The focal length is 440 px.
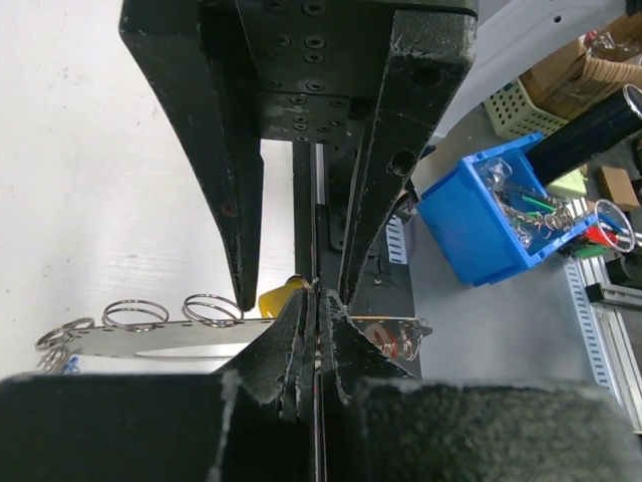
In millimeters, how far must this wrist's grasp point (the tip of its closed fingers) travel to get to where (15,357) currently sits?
318

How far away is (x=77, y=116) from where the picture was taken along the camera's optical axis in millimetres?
449

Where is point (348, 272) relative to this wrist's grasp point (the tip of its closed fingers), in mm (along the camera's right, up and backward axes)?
(12, 7, -22)

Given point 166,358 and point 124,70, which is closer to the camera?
point 166,358

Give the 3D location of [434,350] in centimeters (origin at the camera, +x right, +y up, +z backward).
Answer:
(14.2, -13.7, -53.9)

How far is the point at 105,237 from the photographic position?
413 mm

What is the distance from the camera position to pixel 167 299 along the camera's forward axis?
41.5cm

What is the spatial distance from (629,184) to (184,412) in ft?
11.993

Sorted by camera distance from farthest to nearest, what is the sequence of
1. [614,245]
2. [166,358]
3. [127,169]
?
[614,245] → [127,169] → [166,358]

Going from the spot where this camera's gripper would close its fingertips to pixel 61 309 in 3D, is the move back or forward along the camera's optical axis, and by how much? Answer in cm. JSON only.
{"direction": "forward", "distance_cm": 22.2}

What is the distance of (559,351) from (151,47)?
2.306ft

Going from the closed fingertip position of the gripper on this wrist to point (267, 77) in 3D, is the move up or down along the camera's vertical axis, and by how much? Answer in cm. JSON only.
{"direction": "up", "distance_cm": 7.6}

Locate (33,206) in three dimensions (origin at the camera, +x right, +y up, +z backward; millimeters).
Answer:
(-262, 31, -394)

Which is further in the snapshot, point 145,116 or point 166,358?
point 145,116

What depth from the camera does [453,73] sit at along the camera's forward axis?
11.1 cm

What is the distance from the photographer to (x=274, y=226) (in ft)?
1.654

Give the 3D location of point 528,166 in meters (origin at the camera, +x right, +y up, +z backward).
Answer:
(0.333, 0.120, -0.696)

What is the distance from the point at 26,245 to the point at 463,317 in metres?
0.506

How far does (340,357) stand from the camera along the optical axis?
8.6 centimetres

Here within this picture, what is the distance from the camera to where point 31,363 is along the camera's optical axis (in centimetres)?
34.6

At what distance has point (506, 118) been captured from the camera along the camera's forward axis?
0.767 m

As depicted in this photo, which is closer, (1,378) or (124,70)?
(1,378)

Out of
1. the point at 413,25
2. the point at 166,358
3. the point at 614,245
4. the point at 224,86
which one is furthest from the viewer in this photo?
the point at 614,245

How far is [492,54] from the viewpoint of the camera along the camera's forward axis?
408 mm

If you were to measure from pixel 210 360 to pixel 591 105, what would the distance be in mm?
655

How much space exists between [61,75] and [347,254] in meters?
0.445

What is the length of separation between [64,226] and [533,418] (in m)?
0.447
